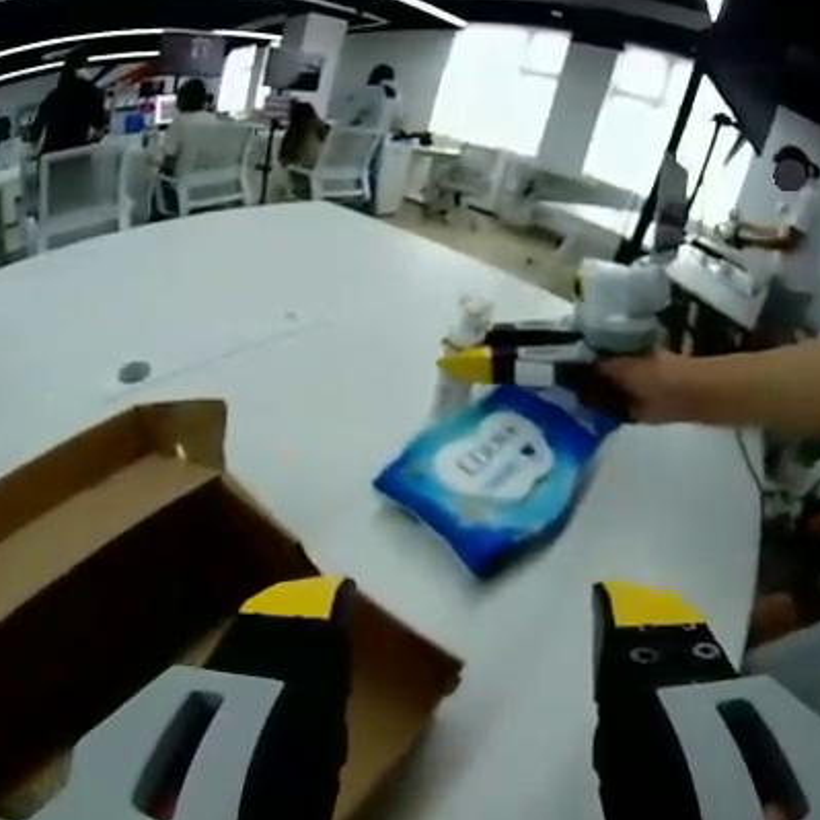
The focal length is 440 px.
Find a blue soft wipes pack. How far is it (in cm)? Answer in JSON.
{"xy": [490, 477], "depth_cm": 32.0}
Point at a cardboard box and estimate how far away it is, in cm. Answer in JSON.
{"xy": [144, 525], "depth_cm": 15.8}
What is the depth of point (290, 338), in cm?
48.1
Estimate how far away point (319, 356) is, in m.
0.465
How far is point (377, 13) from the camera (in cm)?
403.7
